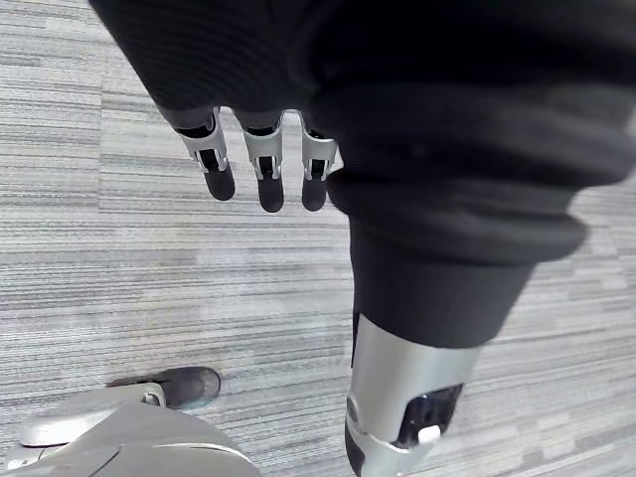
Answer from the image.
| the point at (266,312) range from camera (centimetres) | 56.6 |
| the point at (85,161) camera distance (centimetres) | 52.8 |
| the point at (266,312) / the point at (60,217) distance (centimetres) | 38.2 |
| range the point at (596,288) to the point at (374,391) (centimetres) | 112.1 |
